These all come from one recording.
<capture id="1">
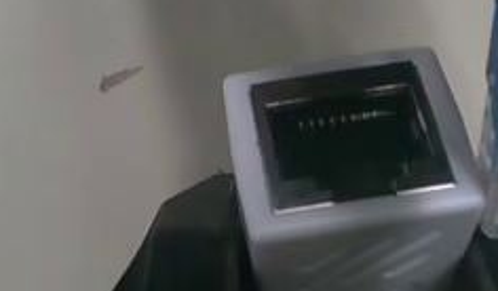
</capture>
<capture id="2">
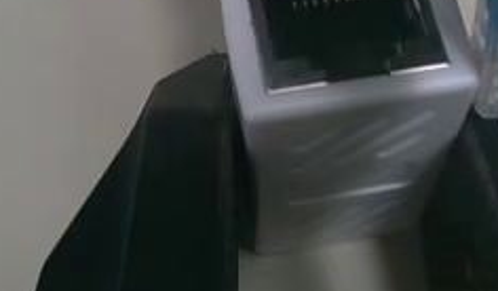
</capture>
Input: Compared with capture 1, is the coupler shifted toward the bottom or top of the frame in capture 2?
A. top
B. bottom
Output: A. top
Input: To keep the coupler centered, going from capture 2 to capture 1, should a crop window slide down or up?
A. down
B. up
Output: A. down
